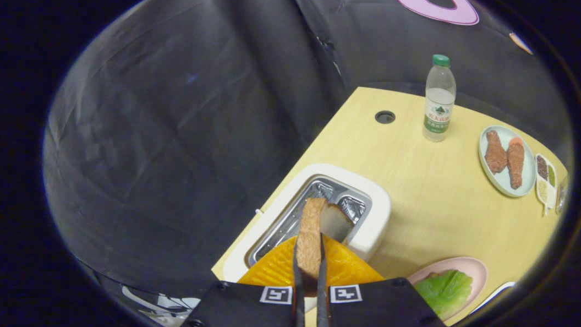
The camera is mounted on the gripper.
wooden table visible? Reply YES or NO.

YES

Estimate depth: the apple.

There isn't an apple in this view.

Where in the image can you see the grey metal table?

I don't see the grey metal table anywhere in the frame.

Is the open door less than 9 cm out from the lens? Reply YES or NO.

No open door in view, so I can't say.

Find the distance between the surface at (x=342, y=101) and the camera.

From the viewpoint of this photo, the surface at (x=342, y=101) is 66.3 cm away.

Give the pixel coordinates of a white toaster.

(x=373, y=222)

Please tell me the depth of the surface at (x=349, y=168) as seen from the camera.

Seen from the camera, the surface at (x=349, y=168) lies at a depth of 37.7 cm.

